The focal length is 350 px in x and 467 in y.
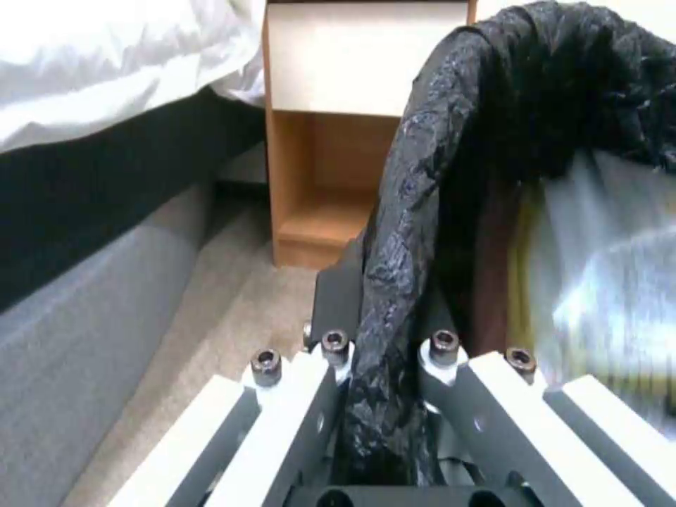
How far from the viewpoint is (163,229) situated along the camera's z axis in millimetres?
621

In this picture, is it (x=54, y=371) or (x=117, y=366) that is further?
(x=117, y=366)

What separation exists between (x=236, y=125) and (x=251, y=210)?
1.136 feet

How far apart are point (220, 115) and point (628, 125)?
25.62 inches

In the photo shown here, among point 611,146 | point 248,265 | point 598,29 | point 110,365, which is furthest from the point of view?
point 248,265

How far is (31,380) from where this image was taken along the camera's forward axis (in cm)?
35.6

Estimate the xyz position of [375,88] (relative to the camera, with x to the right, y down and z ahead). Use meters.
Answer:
(0.066, -0.236, 0.644)

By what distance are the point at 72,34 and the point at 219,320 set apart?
42.7 cm

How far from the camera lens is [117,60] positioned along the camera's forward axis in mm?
364

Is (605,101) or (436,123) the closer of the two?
(436,123)

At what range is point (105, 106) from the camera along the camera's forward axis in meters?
0.363

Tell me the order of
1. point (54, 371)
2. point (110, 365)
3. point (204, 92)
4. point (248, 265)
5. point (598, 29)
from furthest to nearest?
point (248, 265), point (204, 92), point (110, 365), point (54, 371), point (598, 29)

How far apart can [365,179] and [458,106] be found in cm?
91.9

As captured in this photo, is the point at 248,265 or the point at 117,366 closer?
the point at 117,366

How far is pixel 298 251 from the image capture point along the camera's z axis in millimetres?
808

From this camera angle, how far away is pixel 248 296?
722 mm

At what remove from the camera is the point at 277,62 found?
2.187 ft

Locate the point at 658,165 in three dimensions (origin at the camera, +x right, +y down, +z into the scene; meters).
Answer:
(0.148, -0.032, 0.159)

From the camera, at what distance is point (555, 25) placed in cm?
13.3

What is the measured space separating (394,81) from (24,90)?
1.706 feet

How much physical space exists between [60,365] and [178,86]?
29.3 cm

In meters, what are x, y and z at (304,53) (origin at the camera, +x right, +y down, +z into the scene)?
(-0.067, -0.288, 0.650)

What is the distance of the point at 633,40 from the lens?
0.141m
